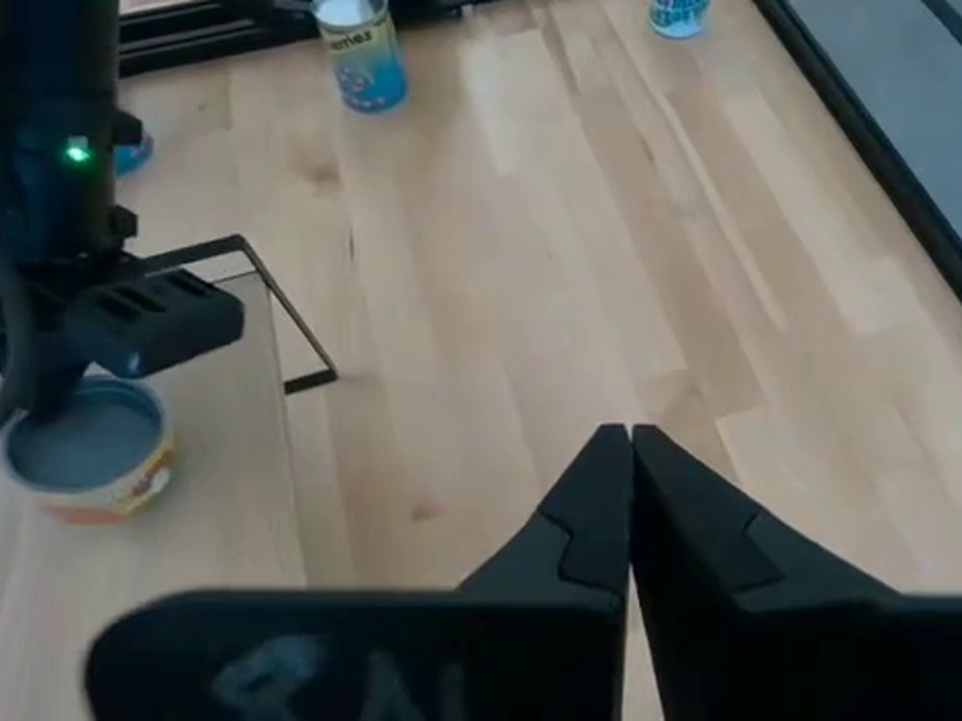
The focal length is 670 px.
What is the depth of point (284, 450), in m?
0.348
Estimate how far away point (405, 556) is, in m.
0.465
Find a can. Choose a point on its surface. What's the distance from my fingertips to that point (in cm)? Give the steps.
Where the fingertips would meet: pixel (619, 463), depth ≈ 10.9 cm
Can: pixel (356, 15), depth ≈ 58.0 cm
Forward = object depth - fingertip depth = 58.0 - 10.9 = 47.1 cm
Right of the fingertips ≈ -18.5 cm
Down from the fingertips ≈ -31.3 cm
Straight-line distance = √(forward² + right² + down²) = √(47.1² + (-18.5)² + (-31.3)²) = 59.5 cm
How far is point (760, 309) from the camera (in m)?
0.555
